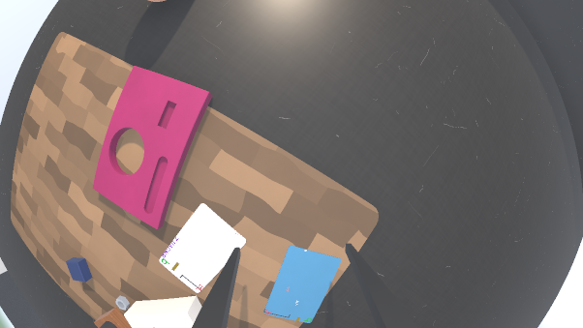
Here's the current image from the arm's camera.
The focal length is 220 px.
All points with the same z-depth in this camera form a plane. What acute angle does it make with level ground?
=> 4°
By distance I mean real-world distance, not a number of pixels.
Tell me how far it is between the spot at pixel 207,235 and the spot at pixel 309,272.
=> 4 inches
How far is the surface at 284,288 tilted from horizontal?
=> 0°
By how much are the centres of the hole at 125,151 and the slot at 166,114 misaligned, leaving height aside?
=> 2 inches
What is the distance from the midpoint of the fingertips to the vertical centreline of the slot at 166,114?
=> 6 inches
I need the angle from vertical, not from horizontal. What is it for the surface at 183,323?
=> 90°
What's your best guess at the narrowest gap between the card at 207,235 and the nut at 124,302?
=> 4 inches
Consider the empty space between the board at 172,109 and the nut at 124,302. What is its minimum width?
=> 5 inches
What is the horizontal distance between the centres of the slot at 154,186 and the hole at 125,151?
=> 2 inches
